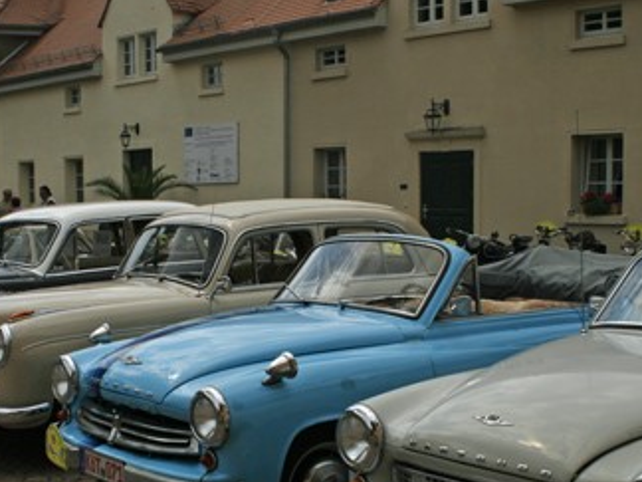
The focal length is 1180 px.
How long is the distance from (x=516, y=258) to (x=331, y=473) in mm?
4102

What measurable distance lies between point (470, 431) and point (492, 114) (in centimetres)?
1555

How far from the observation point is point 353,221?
8442 millimetres

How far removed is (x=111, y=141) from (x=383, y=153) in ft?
33.1

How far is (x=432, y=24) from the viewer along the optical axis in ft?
67.1

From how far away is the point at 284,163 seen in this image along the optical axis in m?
23.7

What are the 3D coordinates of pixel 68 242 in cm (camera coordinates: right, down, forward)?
(-218, 2, 1011)

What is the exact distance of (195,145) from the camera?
2620 centimetres

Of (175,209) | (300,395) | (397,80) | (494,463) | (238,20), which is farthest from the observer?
(238,20)

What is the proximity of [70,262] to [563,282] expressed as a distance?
13.7 ft

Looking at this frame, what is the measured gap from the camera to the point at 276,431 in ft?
18.1

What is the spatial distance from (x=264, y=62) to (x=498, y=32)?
249 inches

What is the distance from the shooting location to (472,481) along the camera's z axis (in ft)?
13.9

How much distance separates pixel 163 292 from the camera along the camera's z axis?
8.15m

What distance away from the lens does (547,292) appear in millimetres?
8871

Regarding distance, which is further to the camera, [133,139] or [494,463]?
[133,139]

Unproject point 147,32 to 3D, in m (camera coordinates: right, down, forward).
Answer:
(-4.08, -4.87, 27.88)

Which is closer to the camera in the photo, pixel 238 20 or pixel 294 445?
pixel 294 445

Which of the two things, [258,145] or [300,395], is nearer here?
[300,395]

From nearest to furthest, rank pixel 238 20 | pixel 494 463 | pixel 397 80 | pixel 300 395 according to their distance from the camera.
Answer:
pixel 494 463 < pixel 300 395 < pixel 397 80 < pixel 238 20

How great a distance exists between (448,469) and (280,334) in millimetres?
2082

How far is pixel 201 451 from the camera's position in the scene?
5501mm

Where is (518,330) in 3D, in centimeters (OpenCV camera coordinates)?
(113, 51, 673)
